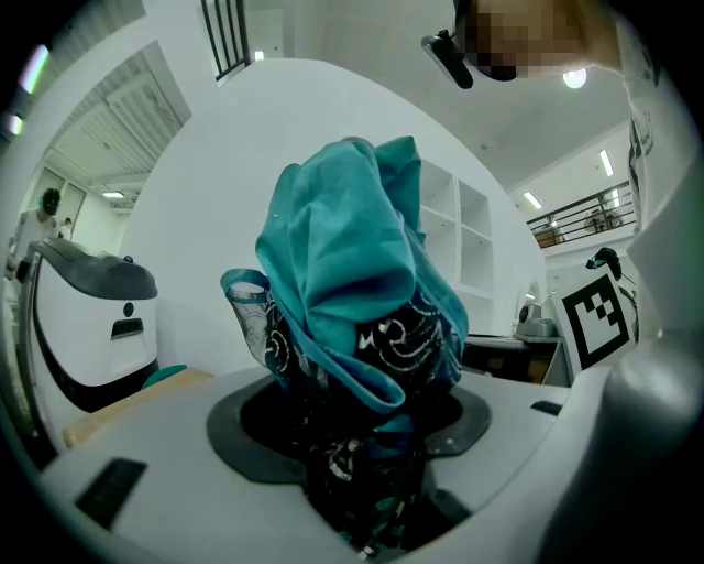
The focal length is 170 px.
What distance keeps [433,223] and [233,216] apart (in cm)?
108.5

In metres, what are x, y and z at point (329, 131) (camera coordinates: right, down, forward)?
(-0.155, -1.063, 0.955)

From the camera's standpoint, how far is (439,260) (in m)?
0.831

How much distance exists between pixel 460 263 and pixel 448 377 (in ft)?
2.697

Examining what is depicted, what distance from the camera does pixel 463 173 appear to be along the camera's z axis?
1.119 metres

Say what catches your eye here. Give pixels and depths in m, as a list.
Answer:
- umbrella (352,297): 0.070 m

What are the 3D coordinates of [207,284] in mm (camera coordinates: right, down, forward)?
(-754, 27, 713)

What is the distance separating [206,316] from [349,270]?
3.284ft

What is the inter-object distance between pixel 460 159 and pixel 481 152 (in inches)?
139.61

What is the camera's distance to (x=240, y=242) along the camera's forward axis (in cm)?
76.9

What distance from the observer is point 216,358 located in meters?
0.669

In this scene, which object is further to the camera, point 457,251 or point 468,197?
point 468,197

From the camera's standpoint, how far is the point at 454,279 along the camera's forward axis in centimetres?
70.3

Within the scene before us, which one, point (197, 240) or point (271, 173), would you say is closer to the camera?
point (197, 240)

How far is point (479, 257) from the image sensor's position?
860 millimetres

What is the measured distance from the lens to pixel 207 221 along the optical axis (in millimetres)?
746

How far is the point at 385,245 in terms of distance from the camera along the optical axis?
65 mm

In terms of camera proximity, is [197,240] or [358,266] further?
[197,240]
